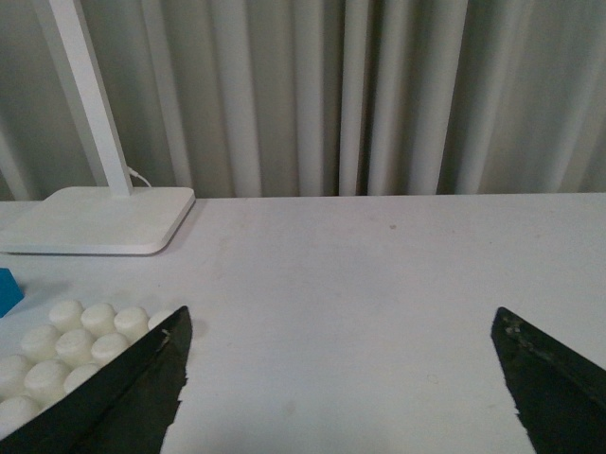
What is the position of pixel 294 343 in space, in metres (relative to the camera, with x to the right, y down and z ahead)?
(-0.008, 0.097, 0.324)

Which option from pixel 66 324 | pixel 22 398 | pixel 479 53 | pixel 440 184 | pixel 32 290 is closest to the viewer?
pixel 22 398

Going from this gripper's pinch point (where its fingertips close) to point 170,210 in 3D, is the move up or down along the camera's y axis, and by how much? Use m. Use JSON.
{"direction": "up", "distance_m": 0.050}

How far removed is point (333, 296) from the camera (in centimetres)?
37.5

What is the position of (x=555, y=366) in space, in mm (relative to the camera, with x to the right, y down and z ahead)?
(52, 28, 77)

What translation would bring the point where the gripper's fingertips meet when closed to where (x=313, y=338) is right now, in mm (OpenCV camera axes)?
(1, 71, 229)

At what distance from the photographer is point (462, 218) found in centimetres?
50.4

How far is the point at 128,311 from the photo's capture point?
32.1 centimetres

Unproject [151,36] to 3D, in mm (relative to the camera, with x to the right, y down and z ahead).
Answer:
(-199, -257, 492)

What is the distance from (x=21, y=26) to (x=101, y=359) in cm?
49.7

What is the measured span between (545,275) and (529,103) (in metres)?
0.296

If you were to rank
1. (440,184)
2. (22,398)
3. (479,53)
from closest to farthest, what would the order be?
(22,398) < (479,53) < (440,184)

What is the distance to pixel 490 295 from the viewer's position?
37.1 centimetres

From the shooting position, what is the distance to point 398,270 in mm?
410

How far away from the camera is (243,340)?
32.7 centimetres

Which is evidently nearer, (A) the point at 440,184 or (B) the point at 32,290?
(B) the point at 32,290

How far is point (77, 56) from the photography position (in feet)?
1.401

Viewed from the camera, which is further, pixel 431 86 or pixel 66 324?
pixel 431 86

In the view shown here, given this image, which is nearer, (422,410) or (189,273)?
(422,410)

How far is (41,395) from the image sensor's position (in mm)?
258

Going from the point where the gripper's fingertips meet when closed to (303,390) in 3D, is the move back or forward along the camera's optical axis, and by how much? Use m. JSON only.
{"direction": "forward", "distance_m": 0.184}

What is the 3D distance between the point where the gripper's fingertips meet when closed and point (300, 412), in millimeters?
200

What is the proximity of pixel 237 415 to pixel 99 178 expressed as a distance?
49.5cm

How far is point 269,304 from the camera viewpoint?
1.203 feet

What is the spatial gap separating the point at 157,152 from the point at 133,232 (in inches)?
7.87

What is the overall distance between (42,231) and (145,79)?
0.252 meters

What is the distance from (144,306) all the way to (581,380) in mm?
362
